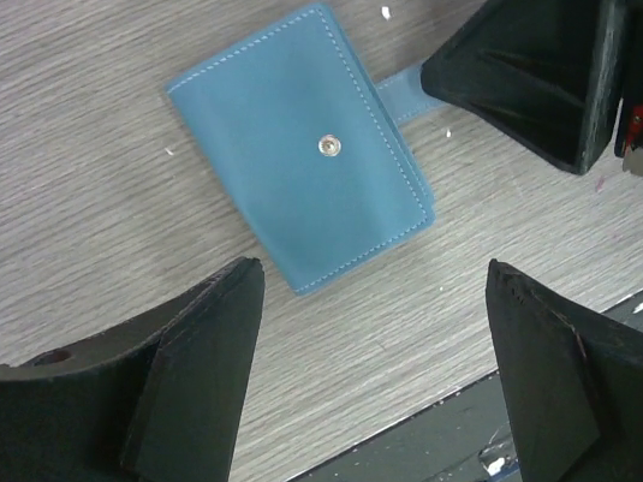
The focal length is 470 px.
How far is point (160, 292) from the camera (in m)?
0.22
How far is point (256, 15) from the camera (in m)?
0.20
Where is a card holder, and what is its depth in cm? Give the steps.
Position in the image: (301, 147)
Edge pixels: (265, 29), (388, 248)
Apparent size = sqrt((388 - 265)^2 + (248 - 29)^2) = 251 px
Physical size ≈ 10.4 cm
Depth = focal length * physical size / apparent size = 470 * 10.4 / 251 = 19.5 cm
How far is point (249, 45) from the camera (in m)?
0.18
